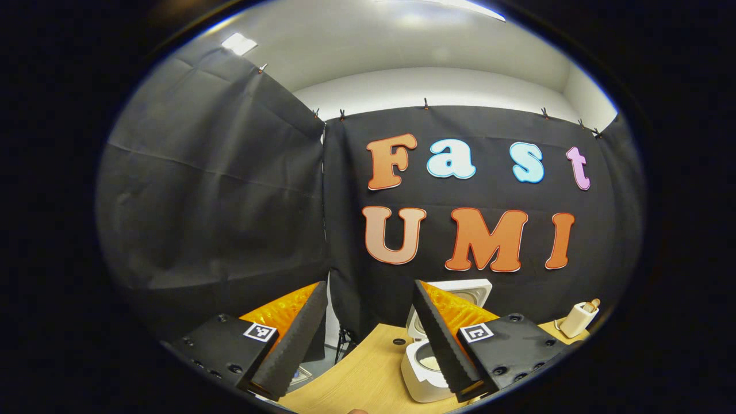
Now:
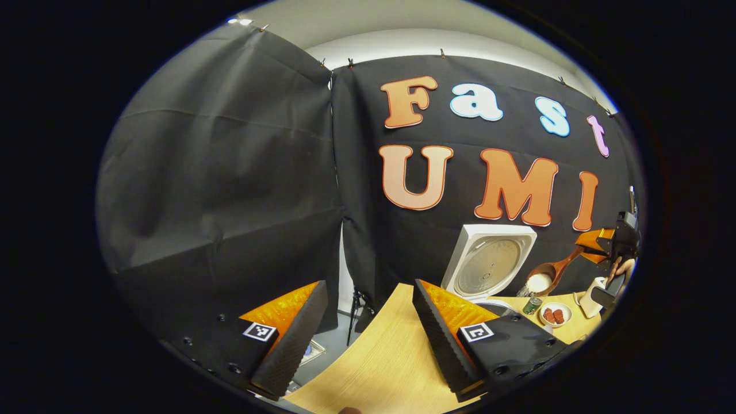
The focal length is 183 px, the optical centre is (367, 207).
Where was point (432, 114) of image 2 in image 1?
[410, 175]
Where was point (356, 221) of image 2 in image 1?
[341, 271]
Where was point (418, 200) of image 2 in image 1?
[396, 256]
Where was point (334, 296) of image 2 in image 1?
[323, 330]
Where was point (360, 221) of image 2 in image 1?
[345, 270]
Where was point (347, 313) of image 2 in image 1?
[333, 347]
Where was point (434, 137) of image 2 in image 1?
[411, 199]
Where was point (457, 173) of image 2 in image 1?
[429, 232]
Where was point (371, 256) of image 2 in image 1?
[355, 300]
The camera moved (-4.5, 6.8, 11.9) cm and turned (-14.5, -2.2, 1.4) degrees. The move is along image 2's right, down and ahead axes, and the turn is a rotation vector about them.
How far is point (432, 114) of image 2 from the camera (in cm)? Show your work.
Match in image 1: (410, 175)
Lens distortion: too large to triangulate
Depth by eye ≈ 66.5 cm
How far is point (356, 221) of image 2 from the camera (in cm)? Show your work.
Match in image 1: (341, 271)
Lens distortion: too large to triangulate
Depth by eye ≈ 93.0 cm
